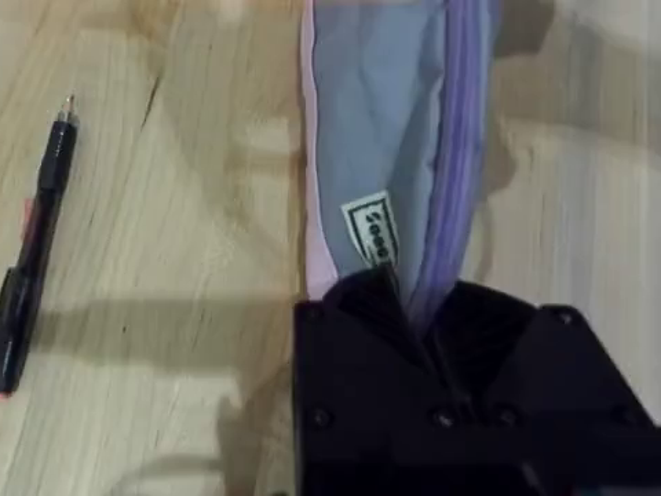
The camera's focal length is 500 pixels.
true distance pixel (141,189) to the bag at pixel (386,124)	0.126 meters
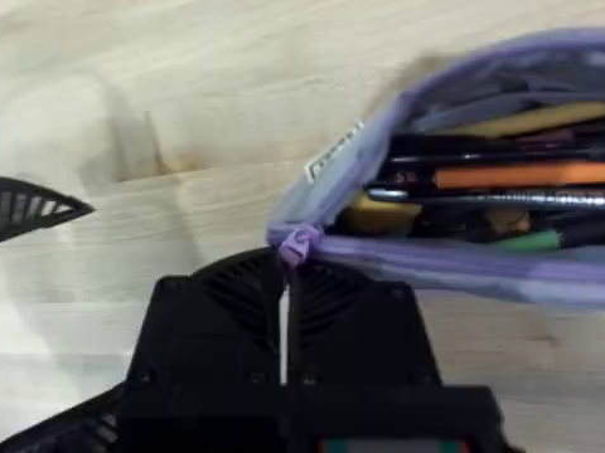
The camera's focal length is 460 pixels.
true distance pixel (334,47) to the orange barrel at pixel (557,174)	0.136 meters
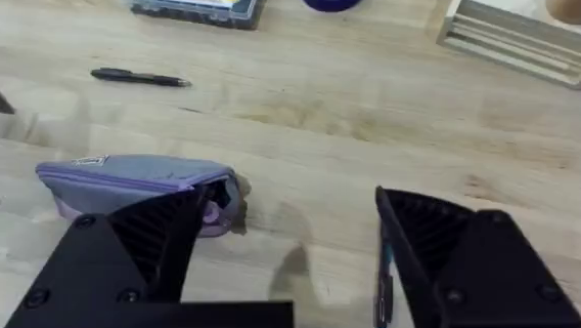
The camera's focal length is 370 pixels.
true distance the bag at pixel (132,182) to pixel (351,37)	0.341 meters
